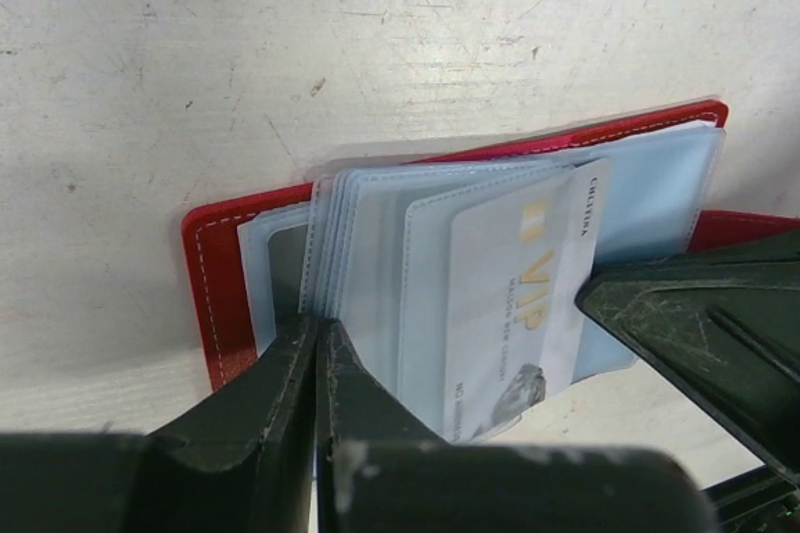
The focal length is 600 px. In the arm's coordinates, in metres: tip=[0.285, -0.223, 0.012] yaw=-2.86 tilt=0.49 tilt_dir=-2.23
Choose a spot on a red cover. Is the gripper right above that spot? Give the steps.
Red cover: pixel (725, 228)
Where the gripper would land: (303, 308)
Gap right in the image ≈ 0.150 m
Gap up in the image ≈ -0.008 m (measured parallel to the ground, though from here the point appears above the landing spot)
Image right, in the arm's axes = (cos(yaw), sin(yaw)) = (cos(-2.86), sin(-2.86)) = (-0.961, -0.278)
Image up, in the arm's axes = (-sin(yaw), cos(yaw)) = (0.278, -0.961)
Move = gap right × image right + gap up × image up = 0.150 × (-0.961, -0.278) + (-0.008) × (0.278, -0.961) = (-0.146, -0.034) m
Goal = tip + move = (0.285, -0.223) + (-0.146, -0.034) = (0.139, -0.257) m
Distance to move = √((-0.146)² + (-0.034)²) = 0.150 m
Lined up (within 0.02 m)? 0.150 ≥ 0.02, so no
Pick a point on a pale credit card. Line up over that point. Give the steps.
Pale credit card: pixel (524, 235)
Where the gripper would land: (303, 308)
Gap right in the image ≈ 0.062 m
Gap up in the image ≈ 0.011 m
Image right, in the arm's axes = (cos(yaw), sin(yaw)) = (cos(-2.86), sin(-2.86)) = (-0.961, -0.278)
Image up, in the arm's axes = (-sin(yaw), cos(yaw)) = (0.278, -0.961)
Move = gap right × image right + gap up × image up = 0.062 × (-0.961, -0.278) + 0.011 × (0.278, -0.961) = (-0.057, -0.028) m
Goal = tip + move = (0.285, -0.223) + (-0.057, -0.028) = (0.228, -0.251) m
Distance to move = √((-0.057)² + (-0.028)²) = 0.064 m
Lined up before moving (within 0.02 m)? 0.064 ≥ 0.02, so no
